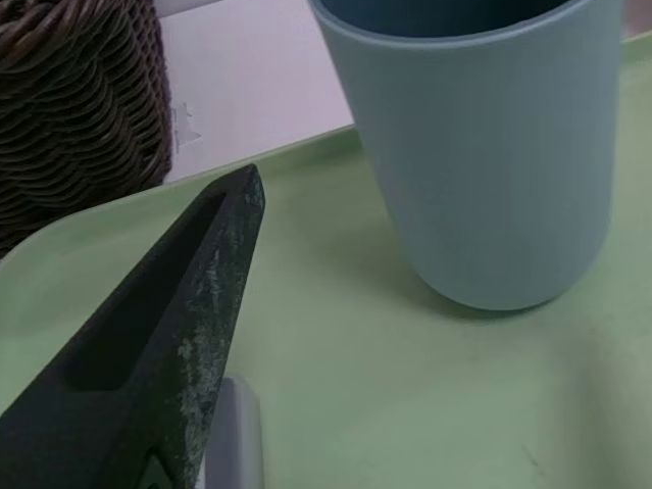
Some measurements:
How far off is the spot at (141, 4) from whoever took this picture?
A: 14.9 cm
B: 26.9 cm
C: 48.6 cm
B
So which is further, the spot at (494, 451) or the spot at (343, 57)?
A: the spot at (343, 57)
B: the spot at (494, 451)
B
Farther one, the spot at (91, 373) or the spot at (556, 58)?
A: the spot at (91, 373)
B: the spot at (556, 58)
B
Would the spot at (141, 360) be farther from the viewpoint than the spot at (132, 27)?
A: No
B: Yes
A
